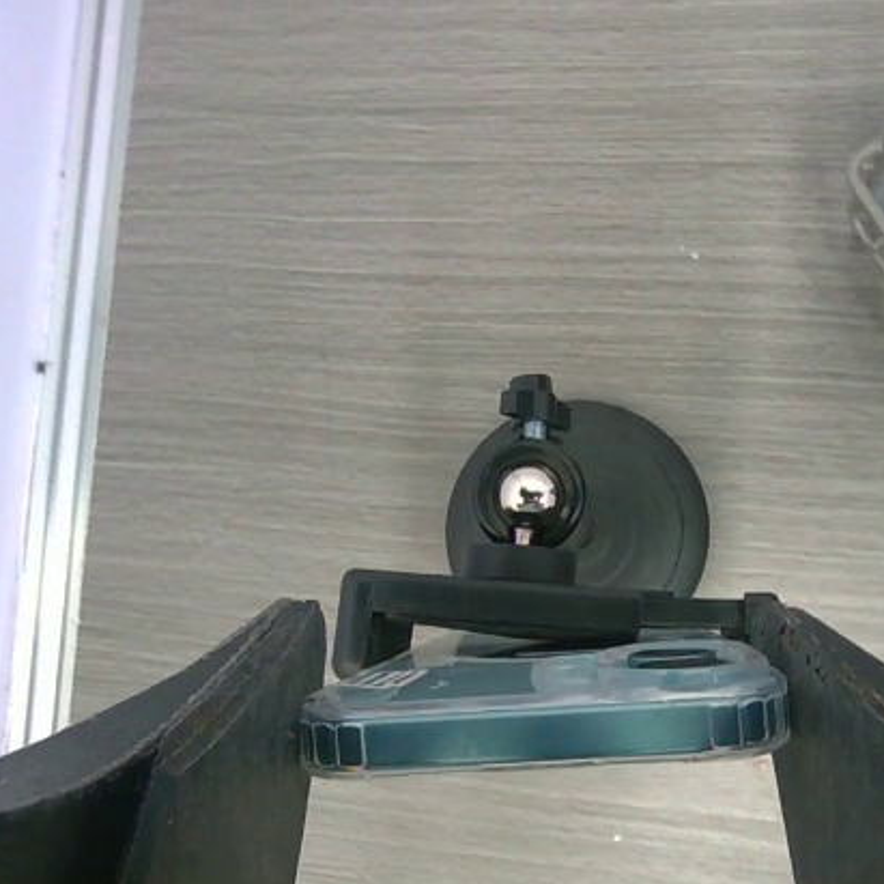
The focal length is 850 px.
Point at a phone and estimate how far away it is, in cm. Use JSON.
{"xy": [469, 702], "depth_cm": 12.2}
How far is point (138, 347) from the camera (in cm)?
40.6
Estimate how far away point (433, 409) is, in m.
0.384
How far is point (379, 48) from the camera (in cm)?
39.4
